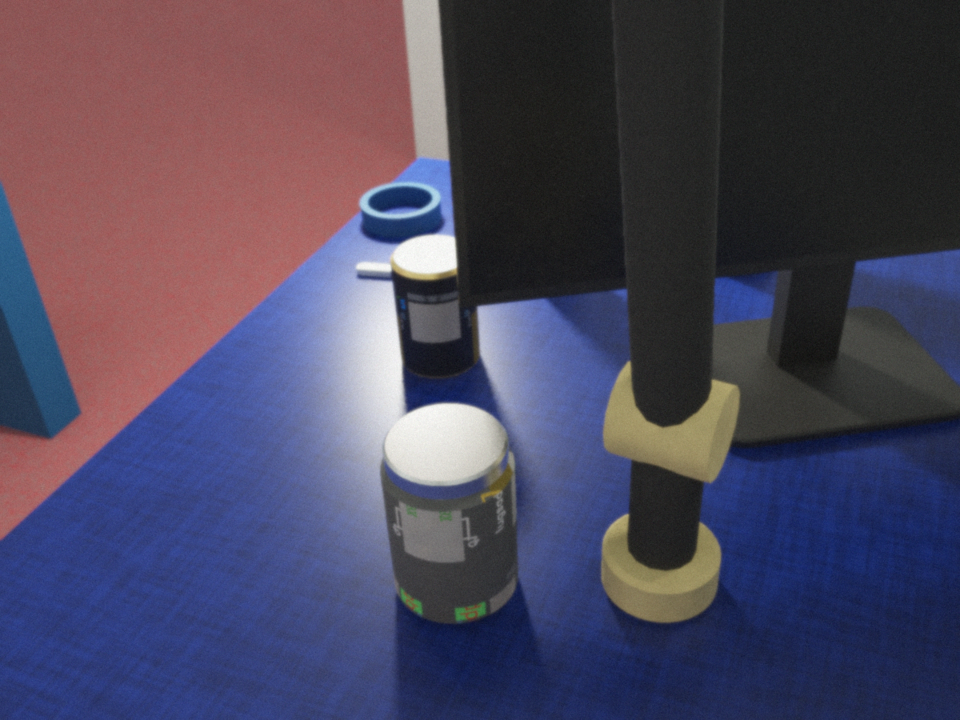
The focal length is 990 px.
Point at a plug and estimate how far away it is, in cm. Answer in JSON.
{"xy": [374, 270], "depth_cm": 104.8}
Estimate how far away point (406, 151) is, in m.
2.961
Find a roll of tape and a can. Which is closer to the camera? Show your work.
Roll of tape: pixel (398, 198), depth ≈ 118.9 cm
Can: pixel (432, 310), depth ≈ 85.0 cm
Compare the depths: 85.0 < 118.9
Closer: can
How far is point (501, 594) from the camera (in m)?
0.662
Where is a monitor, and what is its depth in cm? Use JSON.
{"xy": [790, 190], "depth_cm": 76.1}
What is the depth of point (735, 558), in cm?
70.2
